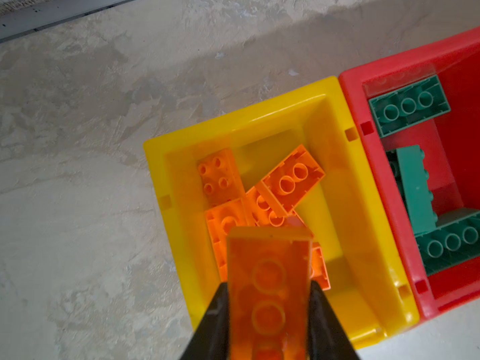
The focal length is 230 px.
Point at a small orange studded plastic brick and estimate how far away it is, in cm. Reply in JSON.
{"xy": [269, 252], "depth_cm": 8.1}
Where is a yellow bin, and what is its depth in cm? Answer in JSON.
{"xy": [374, 265], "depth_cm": 14.2}
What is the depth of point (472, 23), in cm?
22.2
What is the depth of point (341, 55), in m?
0.21
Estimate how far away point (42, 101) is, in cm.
20.5
